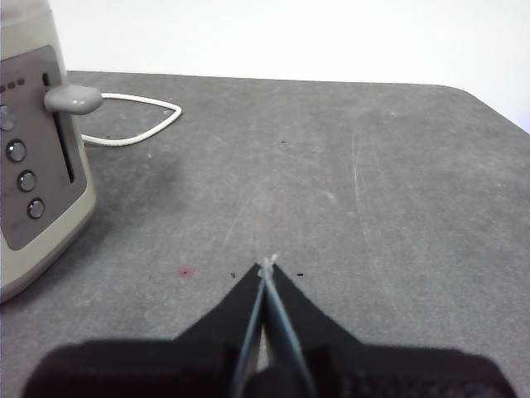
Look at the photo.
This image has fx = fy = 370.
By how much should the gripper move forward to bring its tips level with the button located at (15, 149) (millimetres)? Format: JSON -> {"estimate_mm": 99}
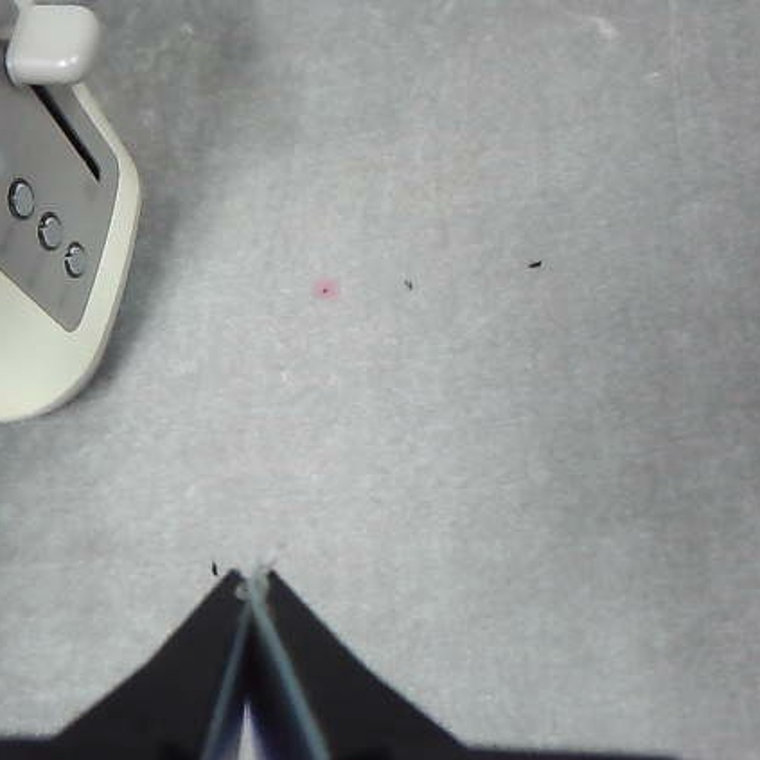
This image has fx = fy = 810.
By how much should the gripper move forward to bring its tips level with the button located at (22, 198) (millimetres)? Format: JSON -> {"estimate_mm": 178}
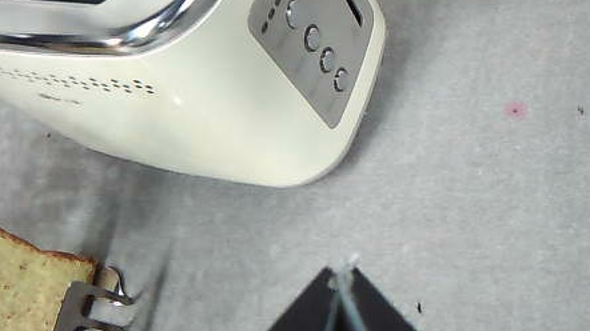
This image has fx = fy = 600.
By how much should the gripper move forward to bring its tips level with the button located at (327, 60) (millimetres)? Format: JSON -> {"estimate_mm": 209}
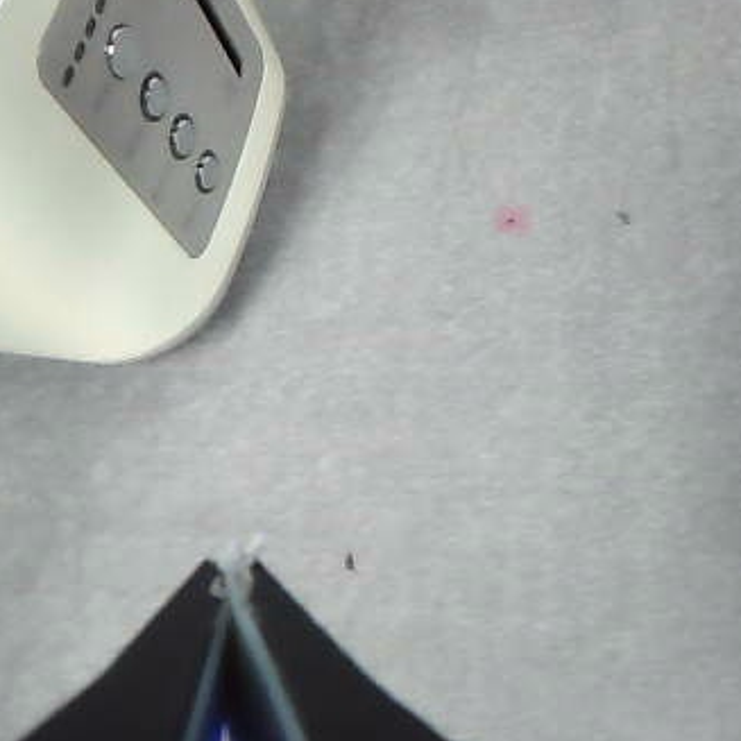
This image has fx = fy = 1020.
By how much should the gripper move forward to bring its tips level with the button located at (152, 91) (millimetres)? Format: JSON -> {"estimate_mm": 193}
